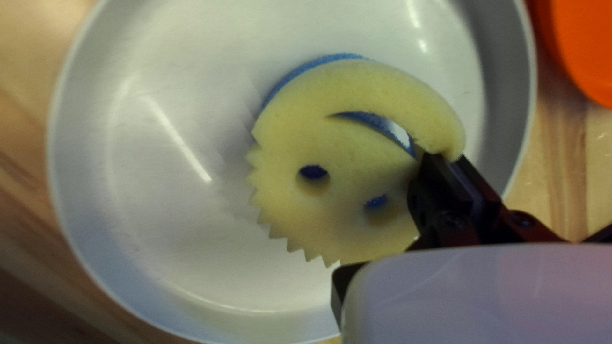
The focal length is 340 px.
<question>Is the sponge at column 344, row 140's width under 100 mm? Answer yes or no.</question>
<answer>Yes</answer>
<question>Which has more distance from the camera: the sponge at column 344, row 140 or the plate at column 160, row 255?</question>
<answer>The plate is the farther one.</answer>
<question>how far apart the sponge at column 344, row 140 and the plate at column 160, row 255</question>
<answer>Close to 0.127 m.</answer>
